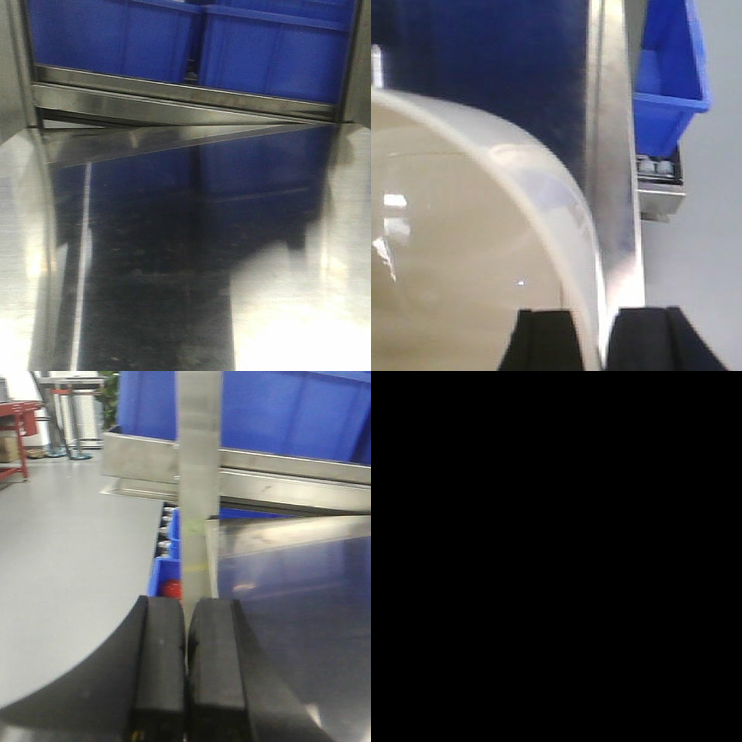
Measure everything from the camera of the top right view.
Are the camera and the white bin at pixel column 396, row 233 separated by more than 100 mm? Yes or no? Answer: yes
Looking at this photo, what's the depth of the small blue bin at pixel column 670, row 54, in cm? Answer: I'd say 121.7 cm.
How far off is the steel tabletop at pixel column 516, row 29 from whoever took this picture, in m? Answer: That's 0.534 m.
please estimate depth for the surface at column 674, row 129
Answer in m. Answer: 1.090 m.
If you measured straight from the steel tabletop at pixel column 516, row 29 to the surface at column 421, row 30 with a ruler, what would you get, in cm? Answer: Approximately 8.1 cm.
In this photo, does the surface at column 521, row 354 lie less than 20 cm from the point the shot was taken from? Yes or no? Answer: yes
